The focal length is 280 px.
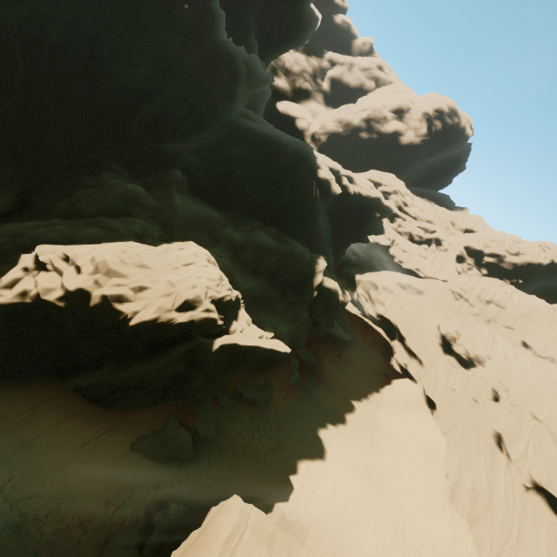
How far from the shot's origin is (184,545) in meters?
12.3

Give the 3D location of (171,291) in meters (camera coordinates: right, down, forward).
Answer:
(-5.33, 0.67, 13.81)

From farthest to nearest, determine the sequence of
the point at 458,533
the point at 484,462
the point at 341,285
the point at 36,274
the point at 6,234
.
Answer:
the point at 341,285
the point at 484,462
the point at 458,533
the point at 6,234
the point at 36,274

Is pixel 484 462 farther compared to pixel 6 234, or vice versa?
pixel 484 462

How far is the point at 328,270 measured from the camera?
116 ft

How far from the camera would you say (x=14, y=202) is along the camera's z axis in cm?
1978

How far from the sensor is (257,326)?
1991 cm

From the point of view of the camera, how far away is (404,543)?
61.0 ft

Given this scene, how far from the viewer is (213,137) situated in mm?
27953

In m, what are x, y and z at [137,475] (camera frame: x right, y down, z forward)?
(-7.99, 11.13, 15.73)

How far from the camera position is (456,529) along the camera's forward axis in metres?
21.1

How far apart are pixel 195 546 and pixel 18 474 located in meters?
9.20

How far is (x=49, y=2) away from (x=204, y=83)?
30.5 feet

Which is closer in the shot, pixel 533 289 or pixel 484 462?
pixel 484 462

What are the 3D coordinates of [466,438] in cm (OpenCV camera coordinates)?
(1862, 1586, 2766)

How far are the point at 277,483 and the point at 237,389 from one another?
741 centimetres

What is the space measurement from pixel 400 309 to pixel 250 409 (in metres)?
31.6

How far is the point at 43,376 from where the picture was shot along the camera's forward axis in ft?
50.9

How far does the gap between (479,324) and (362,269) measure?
21686 millimetres

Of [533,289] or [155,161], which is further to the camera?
[533,289]

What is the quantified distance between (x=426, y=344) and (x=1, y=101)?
48.8m

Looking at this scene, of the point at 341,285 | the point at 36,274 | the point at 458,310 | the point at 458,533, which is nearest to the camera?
the point at 36,274

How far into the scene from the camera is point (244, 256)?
23781 millimetres
